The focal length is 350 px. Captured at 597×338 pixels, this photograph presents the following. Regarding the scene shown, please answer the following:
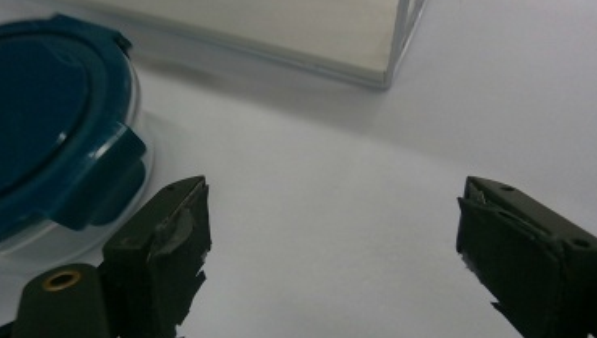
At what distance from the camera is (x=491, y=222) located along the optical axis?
0.08m

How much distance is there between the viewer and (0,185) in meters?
0.15

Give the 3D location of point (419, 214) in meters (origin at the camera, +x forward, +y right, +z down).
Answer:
(0.197, 0.069, 0.026)

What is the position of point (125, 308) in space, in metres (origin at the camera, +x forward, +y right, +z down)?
(0.068, -0.034, 0.027)

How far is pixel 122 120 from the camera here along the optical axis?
6.40 inches

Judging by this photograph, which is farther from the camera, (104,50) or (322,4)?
(322,4)

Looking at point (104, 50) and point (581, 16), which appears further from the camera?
point (581, 16)

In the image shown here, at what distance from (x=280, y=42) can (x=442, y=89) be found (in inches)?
4.71

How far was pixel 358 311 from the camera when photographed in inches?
6.81

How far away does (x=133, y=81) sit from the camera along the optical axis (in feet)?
0.58

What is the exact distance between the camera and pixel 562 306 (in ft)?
0.21

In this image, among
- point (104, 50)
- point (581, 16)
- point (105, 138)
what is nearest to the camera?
point (105, 138)

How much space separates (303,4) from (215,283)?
22.0 centimetres

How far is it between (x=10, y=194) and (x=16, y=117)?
4.2cm

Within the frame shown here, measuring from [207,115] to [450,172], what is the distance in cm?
16.5

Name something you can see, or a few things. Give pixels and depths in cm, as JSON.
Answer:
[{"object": "lid", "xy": [16, 122], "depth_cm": 16.4}]

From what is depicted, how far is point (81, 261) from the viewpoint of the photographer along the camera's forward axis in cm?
19.8

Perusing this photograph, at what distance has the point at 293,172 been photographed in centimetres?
21.9
